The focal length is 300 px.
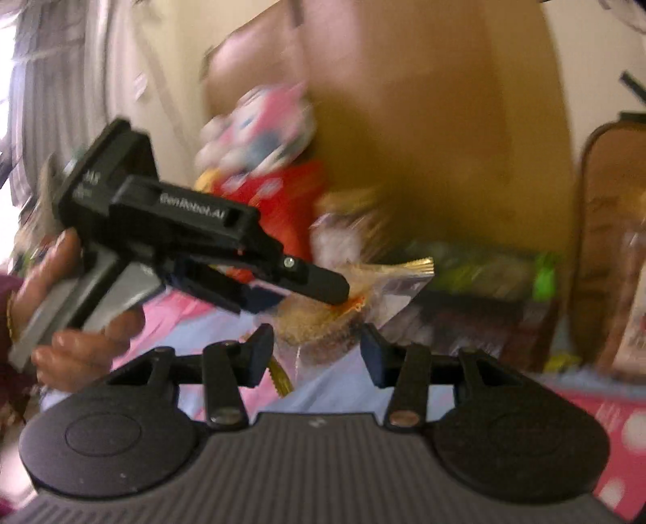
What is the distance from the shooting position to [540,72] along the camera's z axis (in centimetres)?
22.8

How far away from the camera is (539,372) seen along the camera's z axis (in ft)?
0.662

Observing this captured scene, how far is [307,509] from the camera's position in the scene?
0.033m

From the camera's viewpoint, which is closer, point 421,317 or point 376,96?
point 421,317

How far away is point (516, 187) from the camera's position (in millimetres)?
316

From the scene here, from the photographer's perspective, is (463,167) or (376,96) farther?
(376,96)

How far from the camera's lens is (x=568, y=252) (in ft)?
0.940

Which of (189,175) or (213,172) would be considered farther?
(189,175)

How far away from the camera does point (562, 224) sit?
284 mm

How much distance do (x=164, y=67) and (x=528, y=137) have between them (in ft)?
2.973

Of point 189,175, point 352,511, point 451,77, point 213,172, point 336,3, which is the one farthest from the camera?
point 189,175

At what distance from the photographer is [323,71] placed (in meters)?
0.434

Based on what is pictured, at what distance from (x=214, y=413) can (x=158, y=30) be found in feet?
3.369

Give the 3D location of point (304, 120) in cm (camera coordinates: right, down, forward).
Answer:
(-1.9, -22.6, 45.5)

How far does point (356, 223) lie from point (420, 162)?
0.449 ft

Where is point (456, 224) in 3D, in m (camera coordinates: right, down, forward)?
(0.200, -0.048, 0.397)

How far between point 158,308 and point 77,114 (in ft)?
3.578

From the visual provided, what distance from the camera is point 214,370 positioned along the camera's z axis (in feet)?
0.245

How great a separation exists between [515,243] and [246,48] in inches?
24.81

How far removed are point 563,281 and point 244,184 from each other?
0.494 meters

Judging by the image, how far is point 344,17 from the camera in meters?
0.359

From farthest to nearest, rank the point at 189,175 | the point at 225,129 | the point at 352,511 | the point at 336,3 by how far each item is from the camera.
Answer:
the point at 189,175
the point at 225,129
the point at 336,3
the point at 352,511

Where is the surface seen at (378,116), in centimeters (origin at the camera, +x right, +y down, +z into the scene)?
(9.4, -21.3, 41.0)
